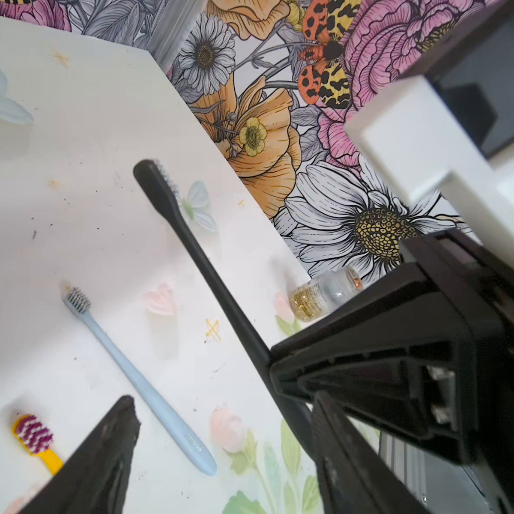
Relative to my fingers, the grey toothbrush at (77, 302) is on my left.
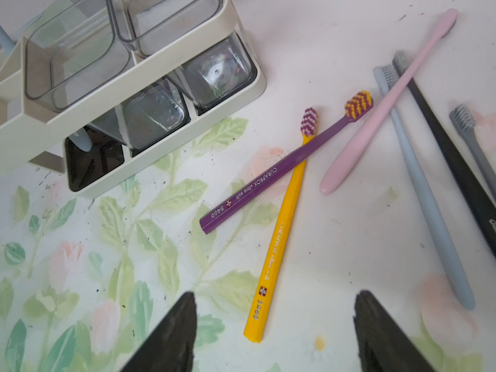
Relative to my fingers, the purple brush at (358, 105) is on my right.
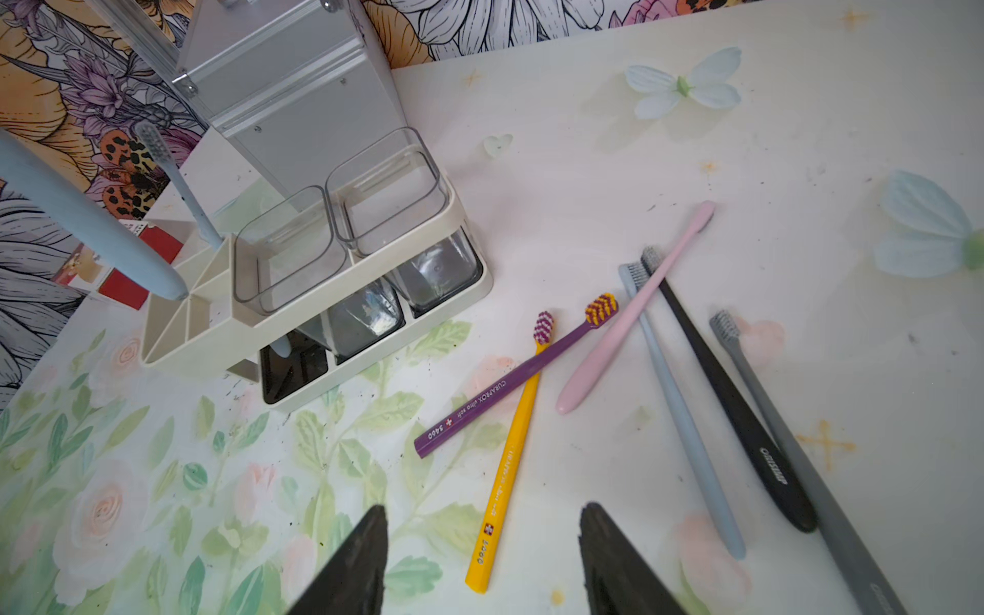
Relative to my fingers, the pale blue-grey toothbrush at (633, 274) is on my right.
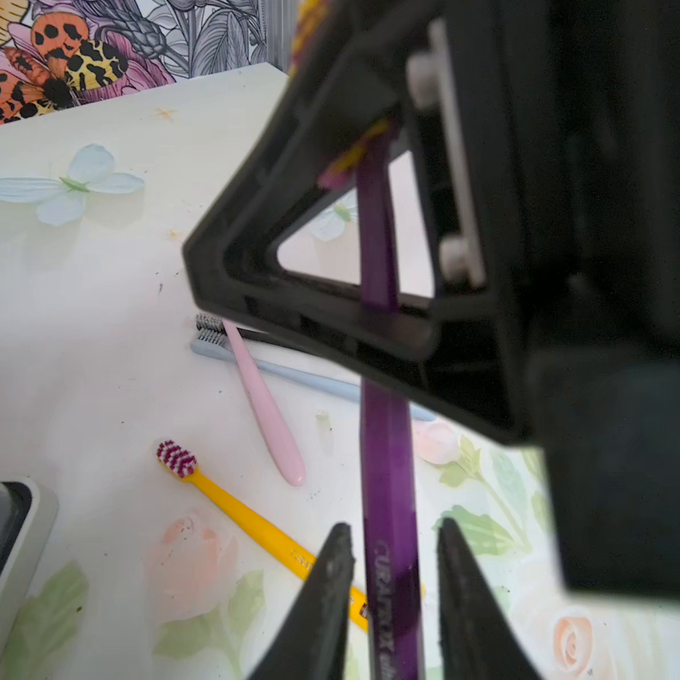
Relative to my fingers, the yellow toothbrush at (177, 459) is on my left.
